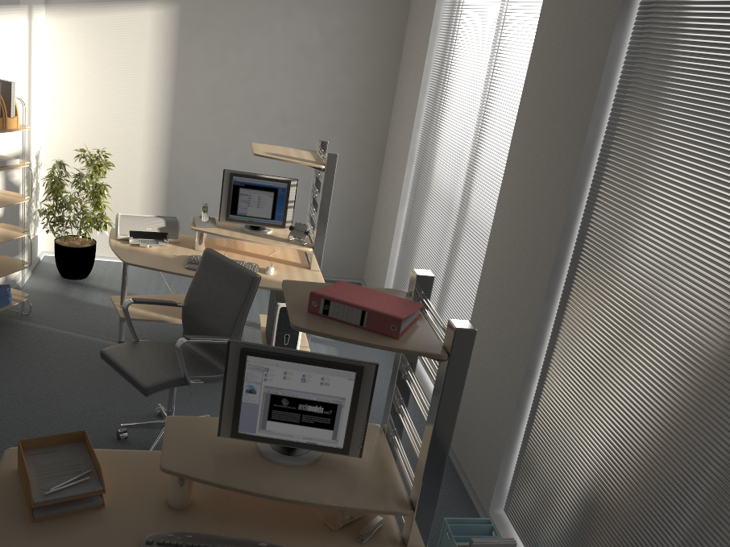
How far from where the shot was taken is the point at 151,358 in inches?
150

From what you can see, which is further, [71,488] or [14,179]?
[14,179]

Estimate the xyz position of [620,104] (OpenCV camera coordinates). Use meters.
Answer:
(1.10, -0.73, 3.08)

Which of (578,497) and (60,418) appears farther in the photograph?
(60,418)

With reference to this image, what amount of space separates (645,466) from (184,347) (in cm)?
255

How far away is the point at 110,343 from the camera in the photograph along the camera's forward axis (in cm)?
507

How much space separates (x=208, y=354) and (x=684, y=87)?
8.98ft

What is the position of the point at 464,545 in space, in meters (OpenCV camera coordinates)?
(0.47, 1.27, 3.34)

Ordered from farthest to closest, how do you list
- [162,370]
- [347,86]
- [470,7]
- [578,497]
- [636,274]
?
[347,86] > [470,7] > [162,370] > [578,497] > [636,274]

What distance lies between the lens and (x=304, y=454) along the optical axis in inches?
101

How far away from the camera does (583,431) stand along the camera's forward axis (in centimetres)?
313

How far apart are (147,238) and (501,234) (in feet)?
8.26

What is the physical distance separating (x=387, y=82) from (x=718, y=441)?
4867 mm

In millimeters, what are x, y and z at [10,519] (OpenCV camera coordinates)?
(-1129, 783, 2278)

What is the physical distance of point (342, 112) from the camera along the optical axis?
21.4 ft

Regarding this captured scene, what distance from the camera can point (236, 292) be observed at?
3875 millimetres

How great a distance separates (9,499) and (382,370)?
326 cm

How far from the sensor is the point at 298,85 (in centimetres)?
638

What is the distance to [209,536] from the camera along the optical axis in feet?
7.61

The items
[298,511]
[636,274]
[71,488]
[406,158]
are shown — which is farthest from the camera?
[406,158]

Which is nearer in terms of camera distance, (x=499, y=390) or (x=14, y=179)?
(x=499, y=390)

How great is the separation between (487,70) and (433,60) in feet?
4.03

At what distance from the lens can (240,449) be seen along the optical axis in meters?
2.57
